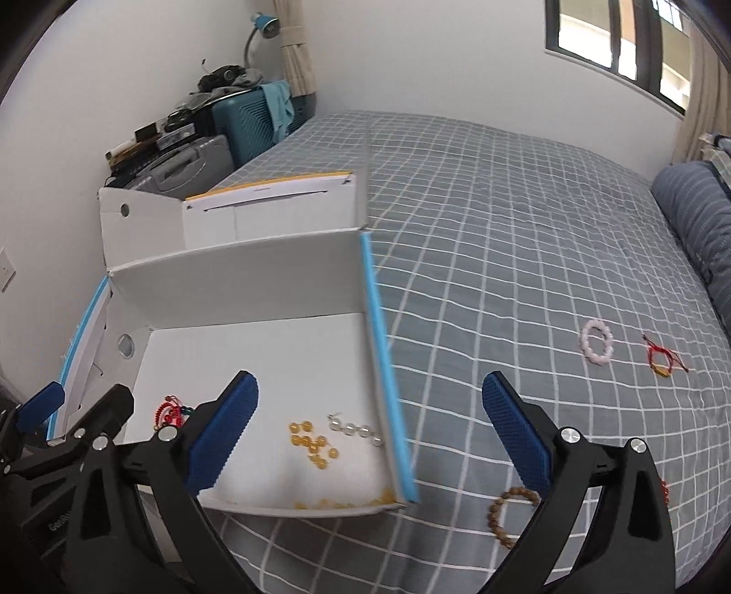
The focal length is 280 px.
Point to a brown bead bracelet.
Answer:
(505, 514)

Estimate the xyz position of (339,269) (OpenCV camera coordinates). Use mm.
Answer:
(-35, -29, 292)

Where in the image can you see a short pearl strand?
(354, 428)

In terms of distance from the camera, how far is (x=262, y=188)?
17.83 inches

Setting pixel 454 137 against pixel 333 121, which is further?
pixel 333 121

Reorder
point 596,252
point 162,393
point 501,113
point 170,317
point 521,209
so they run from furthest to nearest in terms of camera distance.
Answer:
point 501,113 > point 521,209 > point 596,252 > point 170,317 > point 162,393

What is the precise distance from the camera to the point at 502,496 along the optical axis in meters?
0.189

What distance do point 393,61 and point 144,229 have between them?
3.549 feet

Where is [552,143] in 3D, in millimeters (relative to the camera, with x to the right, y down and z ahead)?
(687, -590, 794)

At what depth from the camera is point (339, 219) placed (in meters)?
0.476

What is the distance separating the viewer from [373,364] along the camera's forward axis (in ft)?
0.977

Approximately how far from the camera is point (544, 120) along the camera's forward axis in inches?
30.93

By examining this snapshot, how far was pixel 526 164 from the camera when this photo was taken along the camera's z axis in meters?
0.725

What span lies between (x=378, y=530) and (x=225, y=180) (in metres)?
0.919

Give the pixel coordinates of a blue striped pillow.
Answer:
(695,206)

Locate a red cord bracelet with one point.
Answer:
(663, 361)

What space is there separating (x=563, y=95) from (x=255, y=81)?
118.3cm

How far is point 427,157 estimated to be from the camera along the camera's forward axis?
76.7 cm

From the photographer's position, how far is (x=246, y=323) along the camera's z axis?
1.103 feet

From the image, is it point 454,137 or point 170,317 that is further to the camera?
point 454,137

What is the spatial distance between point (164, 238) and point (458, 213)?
559 millimetres

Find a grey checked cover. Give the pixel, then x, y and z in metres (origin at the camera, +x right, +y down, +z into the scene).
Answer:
(503,220), at (0.266, -0.159, 0.518)

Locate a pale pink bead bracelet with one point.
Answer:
[597, 342]
